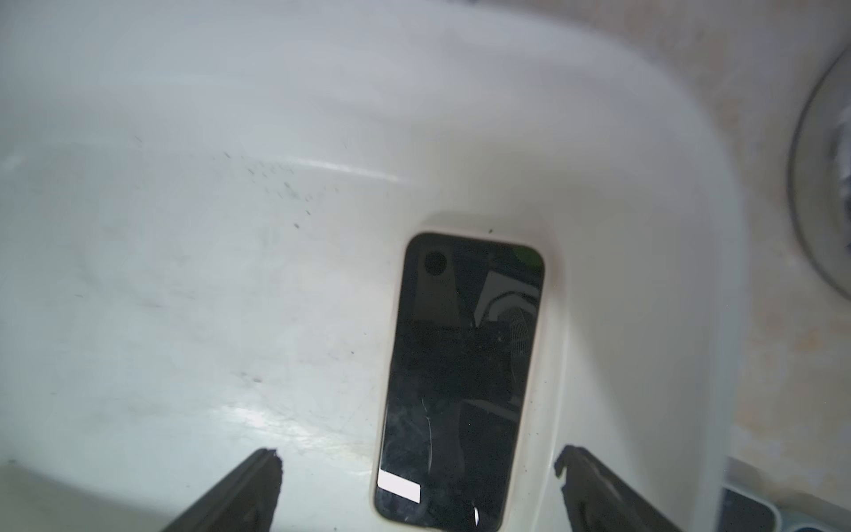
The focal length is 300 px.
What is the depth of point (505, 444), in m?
0.165
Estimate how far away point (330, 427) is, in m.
0.170
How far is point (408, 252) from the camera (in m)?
0.157
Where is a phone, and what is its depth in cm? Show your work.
Pixel: (460, 382)
Endpoints: (389, 373), (525, 394)
Span in pixels = √((525 − 389)² + (394 − 373)²) = 138 px
True span ≈ 7.4 cm
Distance = focal length × true span ÷ span in pixels = 300 × 7.4 ÷ 138 = 16.1 cm
